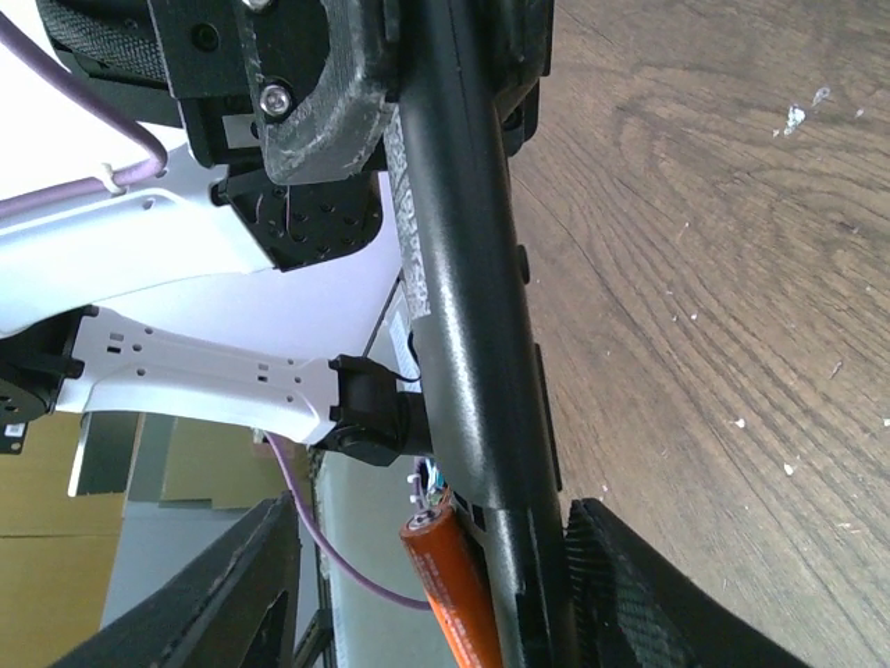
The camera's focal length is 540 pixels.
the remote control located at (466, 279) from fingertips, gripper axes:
0.002 meters right, 0.048 meters up, 0.004 meters back
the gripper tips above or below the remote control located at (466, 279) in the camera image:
below
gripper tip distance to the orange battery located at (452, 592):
0.012 meters
